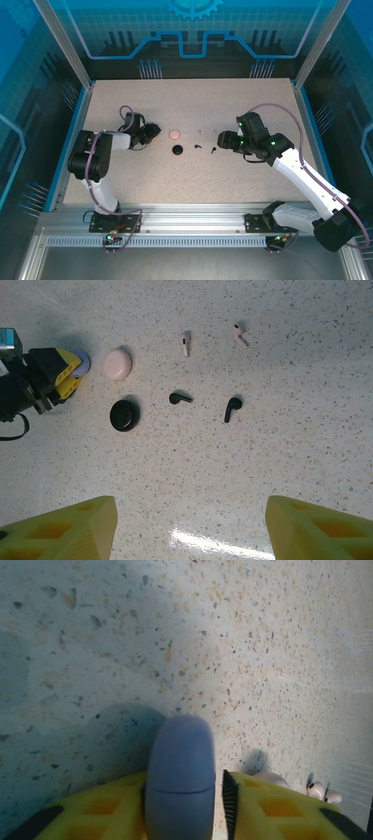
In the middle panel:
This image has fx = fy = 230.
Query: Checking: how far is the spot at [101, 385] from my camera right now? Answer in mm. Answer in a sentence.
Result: Relative to the camera, the spot at [101, 385] sits at a depth of 389 mm.
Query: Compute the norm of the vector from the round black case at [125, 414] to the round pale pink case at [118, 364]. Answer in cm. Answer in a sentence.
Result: Between the round black case at [125, 414] and the round pale pink case at [118, 364], the distance is 8.0 cm.
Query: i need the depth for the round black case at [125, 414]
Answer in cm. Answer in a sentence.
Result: From the lens, the round black case at [125, 414] is about 33.6 cm away.
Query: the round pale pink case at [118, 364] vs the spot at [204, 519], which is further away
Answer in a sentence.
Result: In terms of distance to the camera, between the round pale pink case at [118, 364] and the spot at [204, 519] the larger belongs to the round pale pink case at [118, 364].
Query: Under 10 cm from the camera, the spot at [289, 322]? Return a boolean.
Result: false
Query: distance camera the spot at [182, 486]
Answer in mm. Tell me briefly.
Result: The depth of the spot at [182, 486] is 306 mm.
